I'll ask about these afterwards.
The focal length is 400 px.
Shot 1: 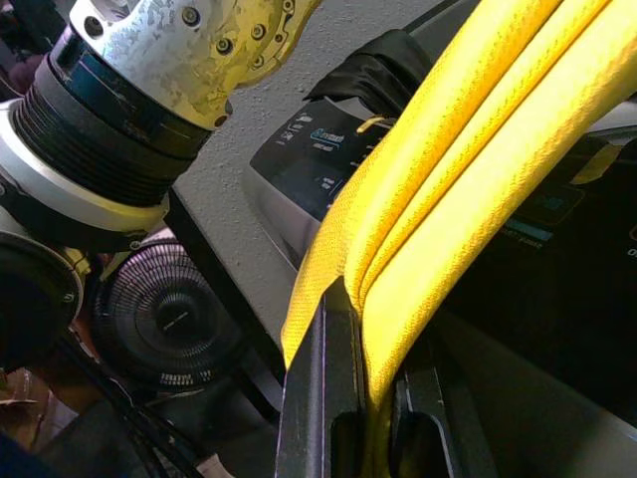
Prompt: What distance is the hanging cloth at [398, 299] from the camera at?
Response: Depth: 7.1 centimetres.

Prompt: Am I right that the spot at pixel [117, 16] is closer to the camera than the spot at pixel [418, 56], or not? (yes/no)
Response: yes

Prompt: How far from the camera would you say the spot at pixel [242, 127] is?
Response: Maybe 52.7 centimetres.

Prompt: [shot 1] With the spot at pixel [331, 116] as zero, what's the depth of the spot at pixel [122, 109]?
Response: -19.1 centimetres.

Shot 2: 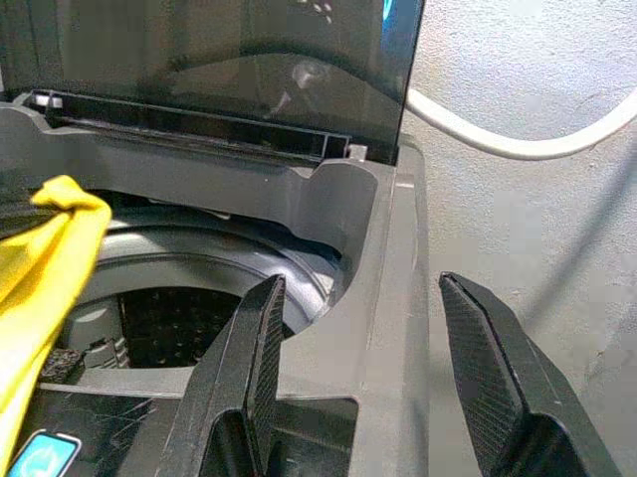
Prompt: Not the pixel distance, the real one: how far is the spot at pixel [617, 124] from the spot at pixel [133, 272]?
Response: Approximately 55.9 centimetres.

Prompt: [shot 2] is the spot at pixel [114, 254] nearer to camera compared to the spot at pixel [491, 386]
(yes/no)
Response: no

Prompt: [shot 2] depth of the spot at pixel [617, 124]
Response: Looks like 35.9 centimetres.

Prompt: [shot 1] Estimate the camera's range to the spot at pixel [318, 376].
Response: I'd say 6.8 centimetres.

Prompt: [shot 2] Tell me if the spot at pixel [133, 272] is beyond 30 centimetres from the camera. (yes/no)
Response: yes

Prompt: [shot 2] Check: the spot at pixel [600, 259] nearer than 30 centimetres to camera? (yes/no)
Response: no

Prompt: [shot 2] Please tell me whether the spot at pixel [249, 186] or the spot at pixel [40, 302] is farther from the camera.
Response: The farther one is the spot at pixel [249, 186].

